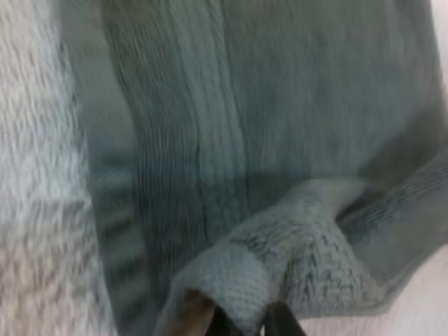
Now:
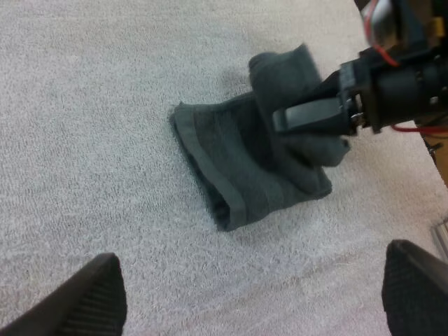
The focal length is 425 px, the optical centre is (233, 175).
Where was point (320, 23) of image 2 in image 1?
out of view
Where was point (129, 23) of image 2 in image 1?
out of view
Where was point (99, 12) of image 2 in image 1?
out of view
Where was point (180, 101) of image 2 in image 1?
out of view
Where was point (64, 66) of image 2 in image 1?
out of view
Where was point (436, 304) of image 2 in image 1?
on the gripper
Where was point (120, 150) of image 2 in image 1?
out of view
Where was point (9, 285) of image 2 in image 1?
out of view
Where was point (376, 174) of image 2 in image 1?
out of view
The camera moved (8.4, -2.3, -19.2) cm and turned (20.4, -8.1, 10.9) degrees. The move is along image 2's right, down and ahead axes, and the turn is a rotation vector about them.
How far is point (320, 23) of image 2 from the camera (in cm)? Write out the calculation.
In image 1: out of view, so can't triangulate
Depth ≈ 57.8 cm
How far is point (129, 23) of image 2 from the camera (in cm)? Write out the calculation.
In image 1: out of view, so can't triangulate
Depth ≈ 42.0 cm
